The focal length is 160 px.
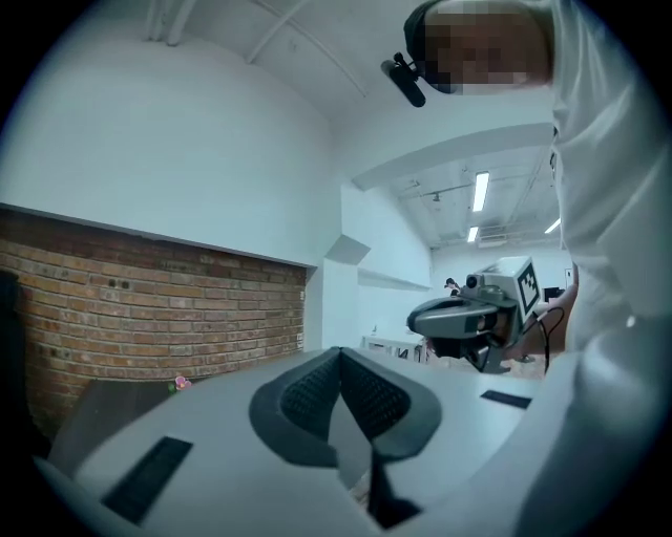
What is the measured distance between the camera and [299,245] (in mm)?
988

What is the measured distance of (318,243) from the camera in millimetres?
1088

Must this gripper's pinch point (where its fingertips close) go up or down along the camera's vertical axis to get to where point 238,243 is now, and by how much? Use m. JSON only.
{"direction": "up", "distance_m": 0.173}

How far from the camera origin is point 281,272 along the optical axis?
3.339 ft

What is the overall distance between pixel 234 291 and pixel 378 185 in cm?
130.0

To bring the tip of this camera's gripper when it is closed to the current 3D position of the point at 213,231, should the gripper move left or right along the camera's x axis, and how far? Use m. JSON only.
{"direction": "left", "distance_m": 0.567}

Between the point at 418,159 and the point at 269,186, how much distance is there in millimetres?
998

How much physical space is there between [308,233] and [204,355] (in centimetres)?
93.5

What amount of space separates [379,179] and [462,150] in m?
0.642

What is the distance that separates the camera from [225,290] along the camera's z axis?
73.5 cm

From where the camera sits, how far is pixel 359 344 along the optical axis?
1.586m

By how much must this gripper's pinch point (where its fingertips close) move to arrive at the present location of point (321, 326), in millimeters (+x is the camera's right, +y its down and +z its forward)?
(-105, 329, 887)

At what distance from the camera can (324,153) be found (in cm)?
126.3

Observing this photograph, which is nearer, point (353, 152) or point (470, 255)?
point (353, 152)

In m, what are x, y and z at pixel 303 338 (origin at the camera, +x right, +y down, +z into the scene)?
(-0.236, 0.508, 1.082)

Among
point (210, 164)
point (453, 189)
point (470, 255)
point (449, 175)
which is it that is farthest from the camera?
point (470, 255)

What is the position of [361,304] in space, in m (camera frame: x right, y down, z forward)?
(0.275, 0.399, 1.698)

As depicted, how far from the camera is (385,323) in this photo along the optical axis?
2.099 meters

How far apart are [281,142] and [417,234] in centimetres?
362.1

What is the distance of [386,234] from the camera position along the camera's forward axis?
212.0 centimetres

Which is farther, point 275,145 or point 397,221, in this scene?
point 397,221

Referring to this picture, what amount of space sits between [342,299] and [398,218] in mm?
2099

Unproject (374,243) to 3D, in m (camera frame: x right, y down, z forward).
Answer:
(0.438, -0.286, 1.801)

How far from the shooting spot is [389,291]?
229.4 cm

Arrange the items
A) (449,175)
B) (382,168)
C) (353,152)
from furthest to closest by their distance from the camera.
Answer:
(449,175) → (353,152) → (382,168)

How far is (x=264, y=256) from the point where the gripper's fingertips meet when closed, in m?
0.817
